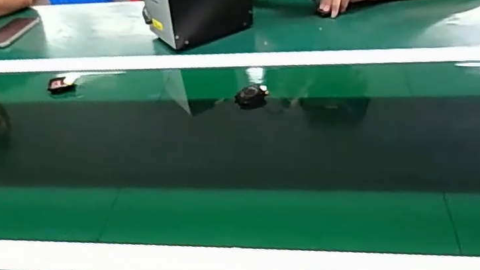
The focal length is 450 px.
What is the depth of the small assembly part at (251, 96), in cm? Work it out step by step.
Edge pixels: (234, 96), (267, 96)
Physical span ≈ 5.4 cm
Span in the image = 267 − 234 = 33 px
Depth = focal length × physical span ÷ span in the image = 450 × 5.4 ÷ 33 = 73.6 cm
